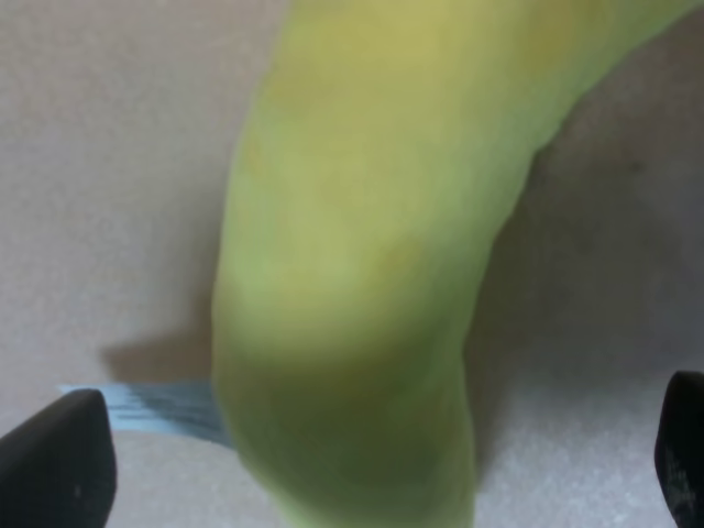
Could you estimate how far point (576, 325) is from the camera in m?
0.134

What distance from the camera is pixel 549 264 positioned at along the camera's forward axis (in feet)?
0.430

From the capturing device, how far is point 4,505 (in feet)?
0.293

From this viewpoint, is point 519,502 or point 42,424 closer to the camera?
point 42,424

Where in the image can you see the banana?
(363,253)

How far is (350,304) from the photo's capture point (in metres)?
0.105

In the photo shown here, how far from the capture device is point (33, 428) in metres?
0.104

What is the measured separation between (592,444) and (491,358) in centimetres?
2.9

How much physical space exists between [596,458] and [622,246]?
47mm

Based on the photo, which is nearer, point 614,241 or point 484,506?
point 614,241

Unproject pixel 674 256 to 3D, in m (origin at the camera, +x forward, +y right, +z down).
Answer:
(0.128, 0.060, -0.002)

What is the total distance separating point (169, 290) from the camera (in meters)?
0.131

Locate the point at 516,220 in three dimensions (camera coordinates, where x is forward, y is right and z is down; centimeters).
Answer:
(12.9, 3.1, -0.9)

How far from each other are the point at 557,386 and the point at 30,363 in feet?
0.350

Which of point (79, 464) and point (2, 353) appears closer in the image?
point (79, 464)

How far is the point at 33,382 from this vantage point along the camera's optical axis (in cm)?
13.6

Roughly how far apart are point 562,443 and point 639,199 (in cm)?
5.3

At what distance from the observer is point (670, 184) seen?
0.124 m
